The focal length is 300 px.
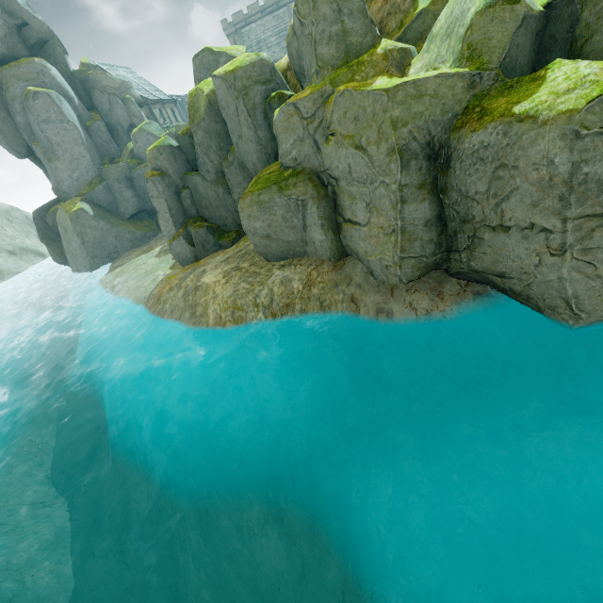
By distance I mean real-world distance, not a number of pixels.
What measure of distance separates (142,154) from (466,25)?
29.2 meters

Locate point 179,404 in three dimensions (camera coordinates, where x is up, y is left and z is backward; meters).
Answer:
(-3.76, 4.45, -11.00)

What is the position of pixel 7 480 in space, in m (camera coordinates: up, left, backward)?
(-8.96, 14.77, -15.12)

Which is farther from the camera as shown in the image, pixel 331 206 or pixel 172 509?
pixel 172 509

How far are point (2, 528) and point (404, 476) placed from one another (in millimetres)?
16810

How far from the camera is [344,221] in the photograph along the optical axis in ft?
29.4

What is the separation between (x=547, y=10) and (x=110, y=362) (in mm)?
18738

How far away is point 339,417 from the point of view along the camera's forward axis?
8711 mm

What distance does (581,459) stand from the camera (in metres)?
5.14

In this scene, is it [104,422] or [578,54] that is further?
[104,422]

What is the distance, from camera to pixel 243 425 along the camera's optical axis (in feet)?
32.4

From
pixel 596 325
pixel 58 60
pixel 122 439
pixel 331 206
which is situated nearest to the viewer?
pixel 596 325

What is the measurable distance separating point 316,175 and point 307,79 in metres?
3.15

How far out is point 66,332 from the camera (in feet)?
96.7

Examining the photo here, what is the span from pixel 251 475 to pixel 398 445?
5.03 meters

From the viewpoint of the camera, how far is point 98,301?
19812 millimetres

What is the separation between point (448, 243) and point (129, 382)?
13.2 meters

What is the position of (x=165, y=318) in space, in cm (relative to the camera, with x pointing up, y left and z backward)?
(-75, 589, -1305)

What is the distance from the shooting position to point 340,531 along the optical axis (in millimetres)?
7633

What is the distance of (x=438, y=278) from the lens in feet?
26.2

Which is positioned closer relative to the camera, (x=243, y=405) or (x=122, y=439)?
(x=243, y=405)

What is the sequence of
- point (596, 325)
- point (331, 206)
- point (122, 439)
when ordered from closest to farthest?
1. point (596, 325)
2. point (331, 206)
3. point (122, 439)

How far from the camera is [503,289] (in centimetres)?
691
